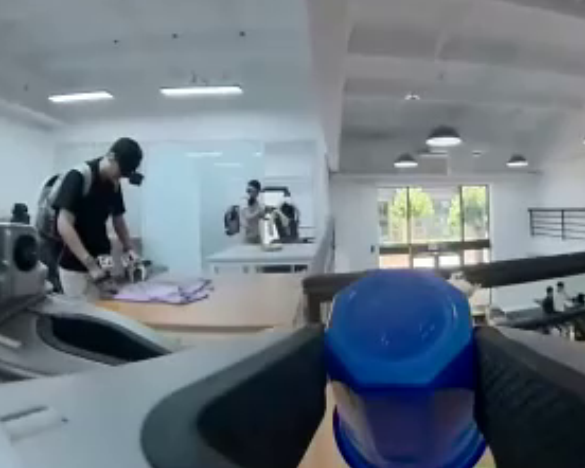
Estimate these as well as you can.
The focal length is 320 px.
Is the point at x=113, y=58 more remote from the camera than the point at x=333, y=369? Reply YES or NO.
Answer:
YES.
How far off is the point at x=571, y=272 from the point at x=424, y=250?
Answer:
6.37 metres.
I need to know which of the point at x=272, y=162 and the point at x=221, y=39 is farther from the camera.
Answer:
The point at x=272, y=162.
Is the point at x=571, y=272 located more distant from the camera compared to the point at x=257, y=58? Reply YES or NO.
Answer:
NO.
